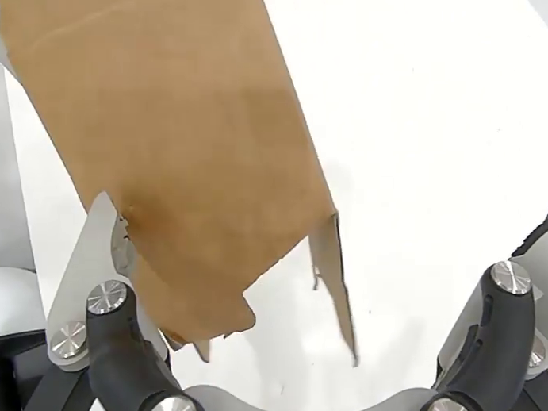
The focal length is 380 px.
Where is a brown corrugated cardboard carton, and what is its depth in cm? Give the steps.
Pixel: (138, 35)
Edges: (45, 125), (277, 45)
Span in the image = sqrt((277 - 45)^2 + (125 - 45)^2) = 245 px
Actual span: about 7.8 cm
Distance = focal length * actual span / span in the image = 380 * 7.8 / 245 = 12.1 cm
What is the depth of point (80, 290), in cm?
9.3
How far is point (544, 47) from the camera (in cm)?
43.6
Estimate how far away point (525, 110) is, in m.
0.406
